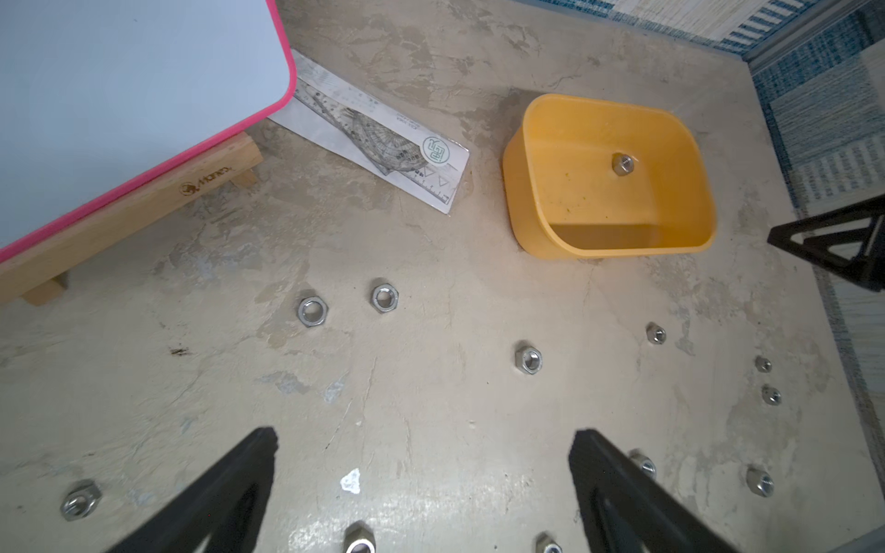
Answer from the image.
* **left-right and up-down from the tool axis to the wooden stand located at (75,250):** 0.221m left; 0.010m up
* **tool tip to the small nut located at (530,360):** 0.247m
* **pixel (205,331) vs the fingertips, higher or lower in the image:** higher
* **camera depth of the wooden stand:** 0.193m
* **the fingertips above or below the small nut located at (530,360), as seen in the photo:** below
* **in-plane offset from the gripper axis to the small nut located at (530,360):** 0.103m right; 0.133m down
